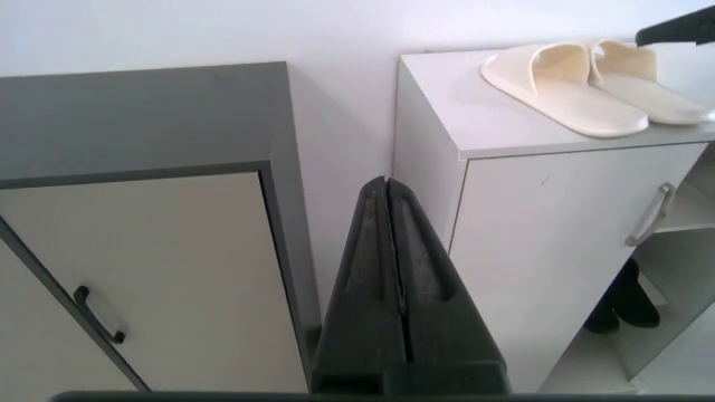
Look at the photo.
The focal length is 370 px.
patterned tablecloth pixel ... no patterned tablecloth in view
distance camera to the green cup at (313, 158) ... no green cup visible
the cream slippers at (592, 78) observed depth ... 0.484 metres
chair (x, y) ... not found
